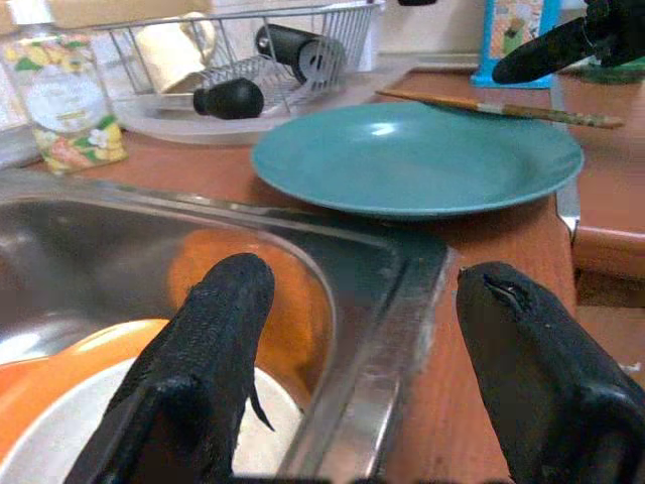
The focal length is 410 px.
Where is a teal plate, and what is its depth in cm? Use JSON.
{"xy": [397, 160], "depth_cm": 34.6}
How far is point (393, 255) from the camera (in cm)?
24.1
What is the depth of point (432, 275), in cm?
22.1
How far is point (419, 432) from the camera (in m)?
0.15
